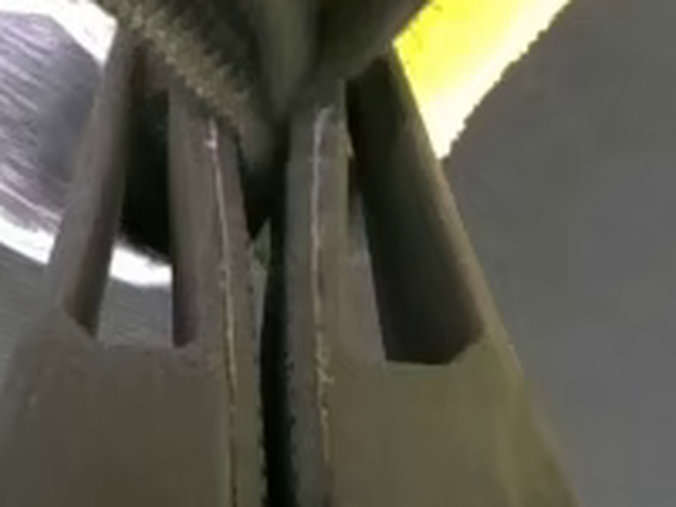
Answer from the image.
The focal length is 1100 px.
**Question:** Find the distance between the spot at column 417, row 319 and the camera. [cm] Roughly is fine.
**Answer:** 10 cm

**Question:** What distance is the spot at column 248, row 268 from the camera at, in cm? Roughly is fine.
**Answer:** 10 cm

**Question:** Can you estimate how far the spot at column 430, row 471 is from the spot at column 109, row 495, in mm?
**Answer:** 25 mm

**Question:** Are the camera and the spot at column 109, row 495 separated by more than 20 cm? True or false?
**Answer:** False

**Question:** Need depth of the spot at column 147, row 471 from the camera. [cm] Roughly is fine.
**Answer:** 9 cm

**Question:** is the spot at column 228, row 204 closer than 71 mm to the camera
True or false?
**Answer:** False

